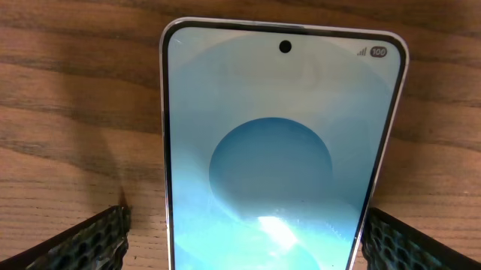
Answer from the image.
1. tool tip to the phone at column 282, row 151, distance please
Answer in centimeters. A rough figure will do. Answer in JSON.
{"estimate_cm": 3}
